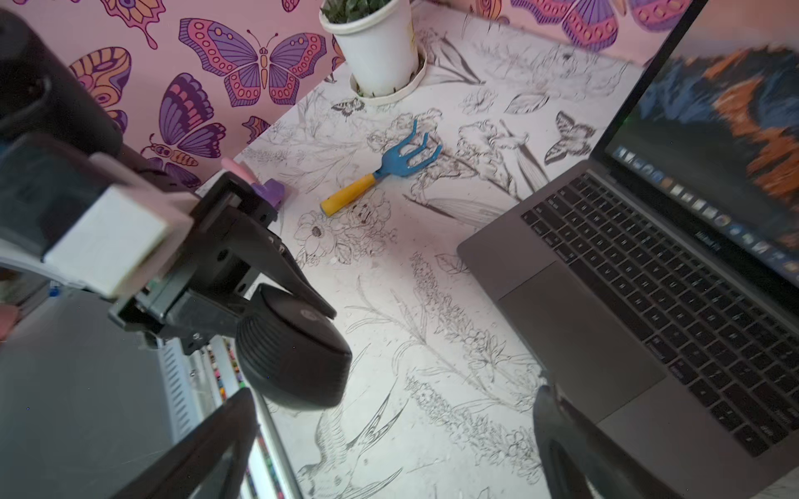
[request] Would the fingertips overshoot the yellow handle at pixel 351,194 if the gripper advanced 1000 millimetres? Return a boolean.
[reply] True
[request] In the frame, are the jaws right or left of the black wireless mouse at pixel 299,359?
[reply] right
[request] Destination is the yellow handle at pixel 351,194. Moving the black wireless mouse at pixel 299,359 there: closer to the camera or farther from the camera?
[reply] farther
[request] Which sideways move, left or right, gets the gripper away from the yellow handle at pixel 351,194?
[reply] right
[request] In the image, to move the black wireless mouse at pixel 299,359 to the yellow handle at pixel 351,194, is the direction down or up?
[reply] up
